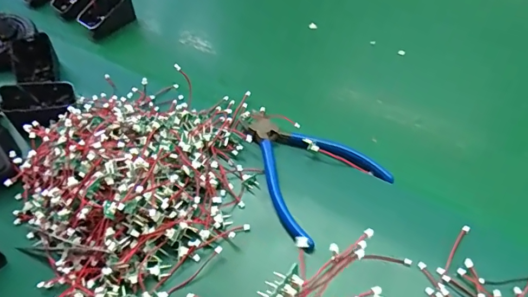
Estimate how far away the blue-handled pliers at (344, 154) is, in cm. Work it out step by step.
Opposite edges: (251, 116), (393, 182)
Real size across the view: about 13.8 cm
Size in the image = sqrt((393 - 251)^2 + (182 - 116)^2) = 157 px
Focal length: about 430 px
Depth = focal length * real size / size in the image = 430 * 13.8 / 157 = 37.8 cm
